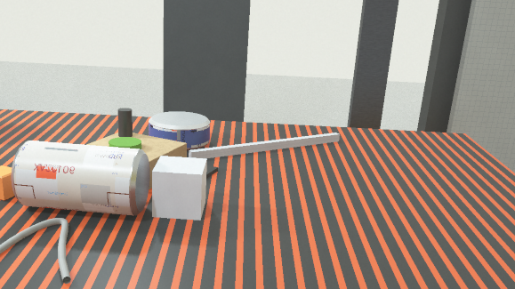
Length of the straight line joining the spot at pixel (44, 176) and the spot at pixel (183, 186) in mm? 132 mm
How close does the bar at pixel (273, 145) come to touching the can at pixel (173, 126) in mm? 25 mm
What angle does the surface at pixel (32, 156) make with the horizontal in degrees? 39 deg
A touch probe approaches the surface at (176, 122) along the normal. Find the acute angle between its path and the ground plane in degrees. 89 deg
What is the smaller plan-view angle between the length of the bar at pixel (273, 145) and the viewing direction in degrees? 57 deg
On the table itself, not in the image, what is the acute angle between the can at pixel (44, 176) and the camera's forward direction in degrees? 87 deg
